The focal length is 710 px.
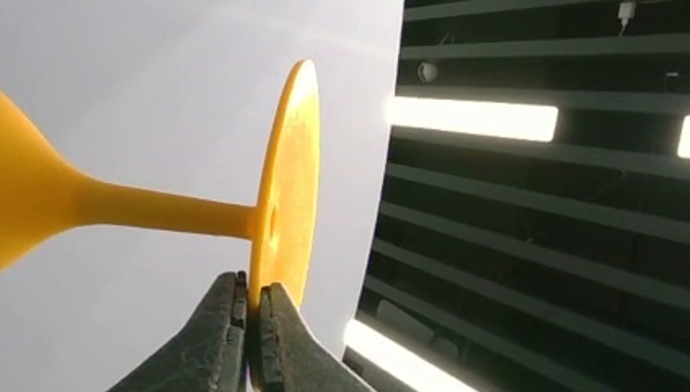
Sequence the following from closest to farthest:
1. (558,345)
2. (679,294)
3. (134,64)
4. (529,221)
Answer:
(134,64), (679,294), (558,345), (529,221)

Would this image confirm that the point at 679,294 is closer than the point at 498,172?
Yes

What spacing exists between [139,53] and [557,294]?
1816 millimetres

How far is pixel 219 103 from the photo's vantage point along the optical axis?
2.502 ft

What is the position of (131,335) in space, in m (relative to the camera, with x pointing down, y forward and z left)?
(0.153, 0.749, 0.234)

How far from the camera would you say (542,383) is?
2206 mm

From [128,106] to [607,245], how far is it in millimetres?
1745

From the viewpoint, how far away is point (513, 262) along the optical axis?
2.410 metres

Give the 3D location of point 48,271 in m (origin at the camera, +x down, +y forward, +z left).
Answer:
(0.078, 0.697, 0.307)

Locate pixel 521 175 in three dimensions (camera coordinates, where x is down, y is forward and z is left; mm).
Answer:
(-66, 2416, -573)

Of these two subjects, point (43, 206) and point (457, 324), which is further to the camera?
point (457, 324)

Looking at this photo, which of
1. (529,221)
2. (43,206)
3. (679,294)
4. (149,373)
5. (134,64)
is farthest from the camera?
(529,221)

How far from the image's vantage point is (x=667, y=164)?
1837mm

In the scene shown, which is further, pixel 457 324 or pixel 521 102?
pixel 457 324

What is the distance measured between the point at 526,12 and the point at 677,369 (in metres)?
1.213

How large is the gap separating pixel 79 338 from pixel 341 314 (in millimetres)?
311

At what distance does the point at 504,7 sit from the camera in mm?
2494

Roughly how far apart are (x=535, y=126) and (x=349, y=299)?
1.512m

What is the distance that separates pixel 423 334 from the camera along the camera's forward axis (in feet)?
8.714

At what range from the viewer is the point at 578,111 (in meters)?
2.106

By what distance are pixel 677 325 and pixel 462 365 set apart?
744 millimetres

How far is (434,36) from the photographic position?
2860 mm

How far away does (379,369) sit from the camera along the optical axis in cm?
270.7
